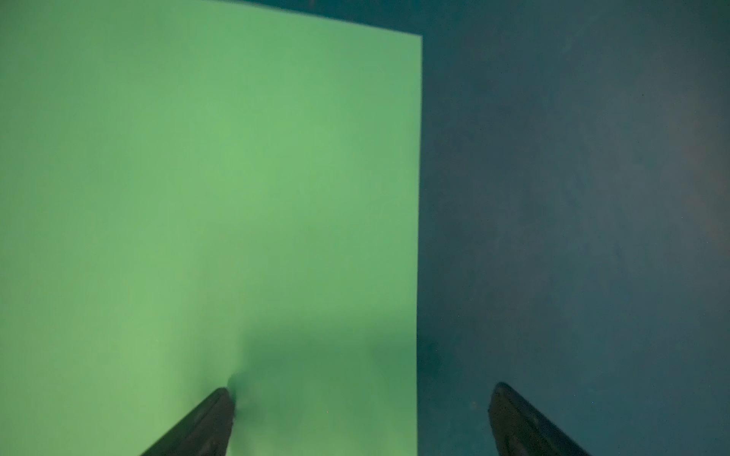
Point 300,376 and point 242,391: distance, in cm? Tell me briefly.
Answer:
From point 300,376 to point 242,391 it is 2.1 cm.
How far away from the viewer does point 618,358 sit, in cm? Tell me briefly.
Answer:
Point 618,358 sits 11.9 cm from the camera.
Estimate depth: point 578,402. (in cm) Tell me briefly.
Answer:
Seen from the camera, point 578,402 lies at a depth of 11.6 cm.
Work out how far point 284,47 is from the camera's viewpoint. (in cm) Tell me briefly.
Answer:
The camera is separated from point 284,47 by 9.4 cm.
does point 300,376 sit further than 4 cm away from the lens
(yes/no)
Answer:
Yes.
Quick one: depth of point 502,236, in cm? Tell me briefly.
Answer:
The z-distance from the camera to point 502,236 is 11.0 cm.
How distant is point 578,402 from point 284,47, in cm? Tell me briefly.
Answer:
A string stretched from point 284,47 to point 578,402 would measure 18.7 cm.
